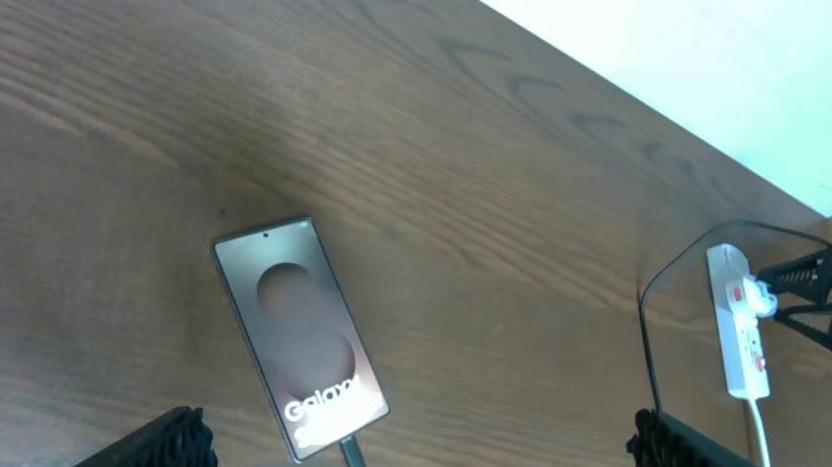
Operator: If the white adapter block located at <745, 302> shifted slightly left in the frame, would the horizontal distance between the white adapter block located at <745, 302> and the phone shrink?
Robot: Yes
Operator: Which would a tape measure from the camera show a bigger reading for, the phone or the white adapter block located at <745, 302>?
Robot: The white adapter block
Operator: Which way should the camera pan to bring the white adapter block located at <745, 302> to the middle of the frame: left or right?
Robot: Right
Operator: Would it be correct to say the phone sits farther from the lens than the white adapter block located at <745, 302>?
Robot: No
